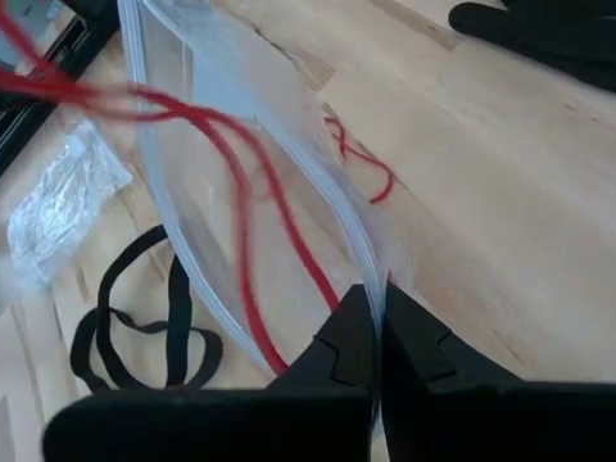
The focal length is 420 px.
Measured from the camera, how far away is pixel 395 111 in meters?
0.272

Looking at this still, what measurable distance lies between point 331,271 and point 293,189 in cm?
7.0

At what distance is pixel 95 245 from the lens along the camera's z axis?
0.406 meters

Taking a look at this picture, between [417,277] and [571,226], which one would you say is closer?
[571,226]

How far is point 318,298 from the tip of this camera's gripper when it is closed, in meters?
0.153

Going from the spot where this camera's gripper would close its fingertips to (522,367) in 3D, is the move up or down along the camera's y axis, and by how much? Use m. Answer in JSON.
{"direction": "down", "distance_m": 0.046}

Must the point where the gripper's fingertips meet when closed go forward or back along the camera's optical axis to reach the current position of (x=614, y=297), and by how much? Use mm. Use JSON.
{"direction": "forward", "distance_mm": 71}

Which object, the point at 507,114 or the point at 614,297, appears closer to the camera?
the point at 614,297

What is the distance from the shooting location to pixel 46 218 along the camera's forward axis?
46.9cm

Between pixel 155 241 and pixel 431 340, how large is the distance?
0.319 metres

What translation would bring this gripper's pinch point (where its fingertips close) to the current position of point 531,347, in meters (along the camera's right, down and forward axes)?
(0.090, 0.037, 0.083)

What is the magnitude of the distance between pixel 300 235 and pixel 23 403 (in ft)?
1.035

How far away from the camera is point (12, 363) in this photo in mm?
419

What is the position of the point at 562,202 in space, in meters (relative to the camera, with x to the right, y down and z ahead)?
(0.129, -0.015, 0.202)

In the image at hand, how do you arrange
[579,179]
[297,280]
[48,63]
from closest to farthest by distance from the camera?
1. [579,179]
2. [297,280]
3. [48,63]

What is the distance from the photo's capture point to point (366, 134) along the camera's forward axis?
10.97 inches

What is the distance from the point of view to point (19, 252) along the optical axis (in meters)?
0.479

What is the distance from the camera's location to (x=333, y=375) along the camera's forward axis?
60 mm

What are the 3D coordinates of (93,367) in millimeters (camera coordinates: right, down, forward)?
(-176, 113, 351)

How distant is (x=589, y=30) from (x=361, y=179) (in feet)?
0.480

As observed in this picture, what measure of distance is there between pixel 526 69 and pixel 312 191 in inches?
5.91

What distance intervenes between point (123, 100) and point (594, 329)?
0.472 meters

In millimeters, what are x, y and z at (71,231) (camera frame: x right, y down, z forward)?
(-241, 1, 436)

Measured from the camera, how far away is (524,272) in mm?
202

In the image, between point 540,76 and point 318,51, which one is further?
point 318,51

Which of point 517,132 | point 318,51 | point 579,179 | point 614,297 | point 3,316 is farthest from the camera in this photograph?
point 3,316

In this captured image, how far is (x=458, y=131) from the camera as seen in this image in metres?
0.244
